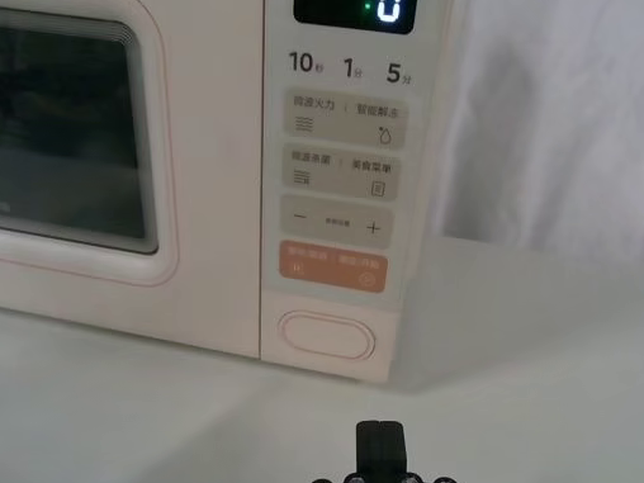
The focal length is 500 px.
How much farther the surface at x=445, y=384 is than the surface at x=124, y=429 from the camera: 4.7 centimetres.
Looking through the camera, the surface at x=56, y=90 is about 27.0 centimetres away.
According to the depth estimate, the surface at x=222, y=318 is 30.3 centimetres from the camera.
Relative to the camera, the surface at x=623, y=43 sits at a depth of 48.9 centimetres.
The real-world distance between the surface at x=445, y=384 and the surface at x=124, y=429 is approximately 19.5 centimetres.
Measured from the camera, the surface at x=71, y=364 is 31.5 centimetres away.
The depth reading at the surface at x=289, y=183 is 25.5 centimetres.
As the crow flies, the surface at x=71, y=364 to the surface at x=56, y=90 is 16.2 centimetres.
